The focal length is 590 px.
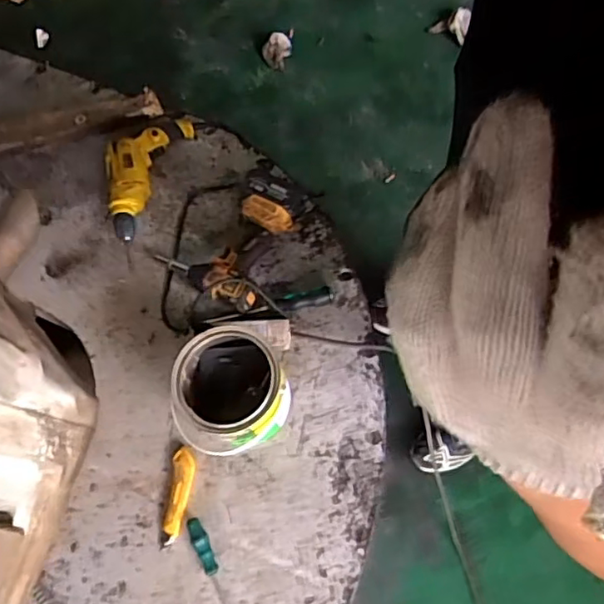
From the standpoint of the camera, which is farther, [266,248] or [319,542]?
[266,248]

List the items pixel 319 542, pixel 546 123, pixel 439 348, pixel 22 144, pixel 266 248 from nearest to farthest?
pixel 546 123, pixel 439 348, pixel 319 542, pixel 266 248, pixel 22 144

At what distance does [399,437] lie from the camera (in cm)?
144.0

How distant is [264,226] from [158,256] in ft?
0.717

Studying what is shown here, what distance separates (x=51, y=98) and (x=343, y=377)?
900 mm

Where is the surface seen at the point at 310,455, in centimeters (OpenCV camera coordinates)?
(1.4, 24.7, 95.6)

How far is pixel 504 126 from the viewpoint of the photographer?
0.146 meters

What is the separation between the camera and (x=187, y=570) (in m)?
0.910

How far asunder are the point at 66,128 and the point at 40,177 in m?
0.115

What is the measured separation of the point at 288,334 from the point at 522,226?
87.3 cm

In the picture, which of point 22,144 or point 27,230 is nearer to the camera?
point 27,230

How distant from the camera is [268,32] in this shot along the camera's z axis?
76.11 inches

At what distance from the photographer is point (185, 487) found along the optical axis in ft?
3.089

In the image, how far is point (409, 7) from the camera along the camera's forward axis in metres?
1.919

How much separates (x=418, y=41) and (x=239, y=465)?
5.173 feet

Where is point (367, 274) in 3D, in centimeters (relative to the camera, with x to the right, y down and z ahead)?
(16.8, -6.9, 151.0)

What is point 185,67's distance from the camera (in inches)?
76.43

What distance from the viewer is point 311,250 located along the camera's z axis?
1087 mm

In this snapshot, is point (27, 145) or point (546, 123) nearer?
point (546, 123)

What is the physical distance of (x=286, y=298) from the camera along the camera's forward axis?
1043 millimetres

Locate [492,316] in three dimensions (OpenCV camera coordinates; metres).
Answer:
(0.048, 0.004, 0.146)

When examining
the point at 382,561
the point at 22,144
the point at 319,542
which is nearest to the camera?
the point at 319,542

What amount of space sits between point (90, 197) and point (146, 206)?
0.129 m
